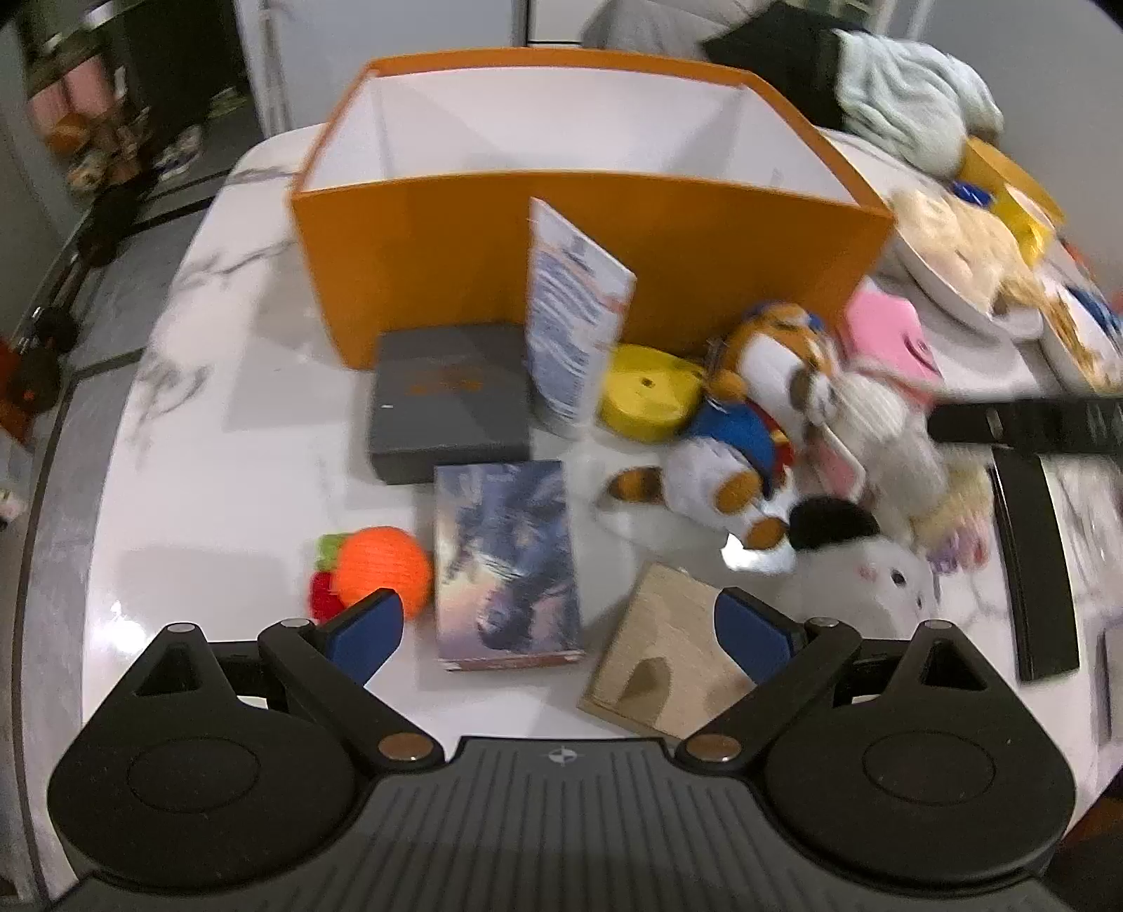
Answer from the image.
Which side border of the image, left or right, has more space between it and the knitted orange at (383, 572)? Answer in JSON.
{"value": "right"}
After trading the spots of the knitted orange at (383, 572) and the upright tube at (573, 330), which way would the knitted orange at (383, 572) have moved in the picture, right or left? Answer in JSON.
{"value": "right"}
